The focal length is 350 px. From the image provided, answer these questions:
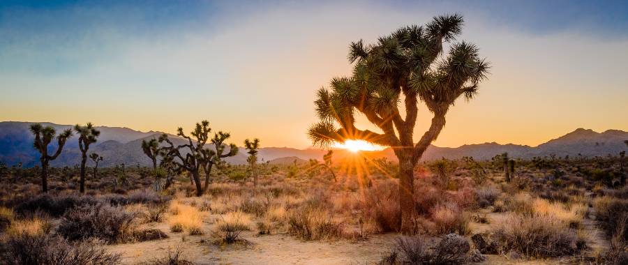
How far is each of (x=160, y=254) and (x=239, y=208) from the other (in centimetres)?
690

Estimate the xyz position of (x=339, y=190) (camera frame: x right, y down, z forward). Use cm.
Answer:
(170, 384, 2352)

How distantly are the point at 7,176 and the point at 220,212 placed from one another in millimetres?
38819

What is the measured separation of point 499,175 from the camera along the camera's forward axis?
34.5 metres

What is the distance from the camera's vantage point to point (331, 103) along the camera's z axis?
9.66 meters

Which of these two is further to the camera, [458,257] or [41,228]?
[41,228]

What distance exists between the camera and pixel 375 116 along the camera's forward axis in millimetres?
9609

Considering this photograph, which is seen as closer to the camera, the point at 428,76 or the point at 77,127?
the point at 428,76

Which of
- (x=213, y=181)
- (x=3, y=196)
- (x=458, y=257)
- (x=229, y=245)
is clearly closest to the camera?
(x=458, y=257)

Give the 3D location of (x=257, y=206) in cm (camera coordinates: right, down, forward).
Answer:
(-234, 306, 1469)

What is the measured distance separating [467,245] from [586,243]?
323 centimetres

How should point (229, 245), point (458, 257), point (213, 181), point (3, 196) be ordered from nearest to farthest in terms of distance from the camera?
point (458, 257)
point (229, 245)
point (3, 196)
point (213, 181)

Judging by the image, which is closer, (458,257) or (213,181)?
(458,257)

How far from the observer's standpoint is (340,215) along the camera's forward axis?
13.2 m

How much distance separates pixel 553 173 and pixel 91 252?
36.7 meters

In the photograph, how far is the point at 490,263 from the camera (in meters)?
6.79

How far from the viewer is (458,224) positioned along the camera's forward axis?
9.70 m

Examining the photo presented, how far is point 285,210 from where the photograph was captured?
44.6 ft

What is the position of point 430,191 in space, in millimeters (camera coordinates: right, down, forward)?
(4713, 2377, 14227)

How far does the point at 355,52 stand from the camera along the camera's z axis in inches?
413

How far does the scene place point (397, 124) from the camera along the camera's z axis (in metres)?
9.59

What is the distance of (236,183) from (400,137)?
26377 mm

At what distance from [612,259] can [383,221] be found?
5263 millimetres
